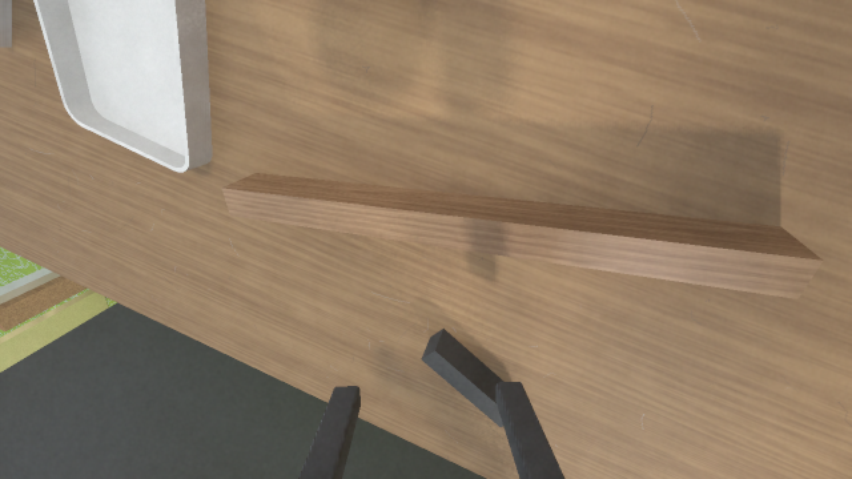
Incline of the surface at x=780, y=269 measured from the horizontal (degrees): 0
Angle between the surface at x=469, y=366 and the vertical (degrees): 0
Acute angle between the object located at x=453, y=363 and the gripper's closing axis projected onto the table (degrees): 41
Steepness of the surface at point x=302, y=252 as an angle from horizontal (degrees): 0
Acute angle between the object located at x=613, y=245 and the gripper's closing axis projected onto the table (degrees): 0
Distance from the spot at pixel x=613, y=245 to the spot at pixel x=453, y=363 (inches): 4.2
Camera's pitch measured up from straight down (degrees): 34
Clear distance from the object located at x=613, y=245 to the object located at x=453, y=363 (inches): 2.7
